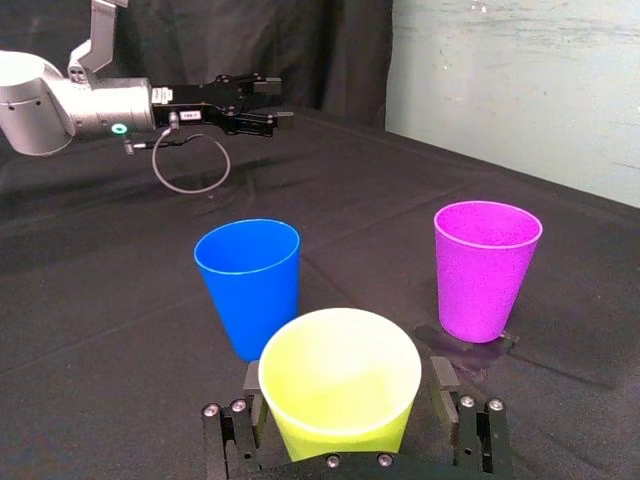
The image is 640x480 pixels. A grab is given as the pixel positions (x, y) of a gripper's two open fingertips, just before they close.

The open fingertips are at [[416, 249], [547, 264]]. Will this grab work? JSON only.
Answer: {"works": true}

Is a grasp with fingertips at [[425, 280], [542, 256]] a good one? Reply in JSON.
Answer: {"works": true}

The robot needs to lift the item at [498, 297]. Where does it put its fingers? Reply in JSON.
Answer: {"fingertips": [[415, 249], [550, 272]]}

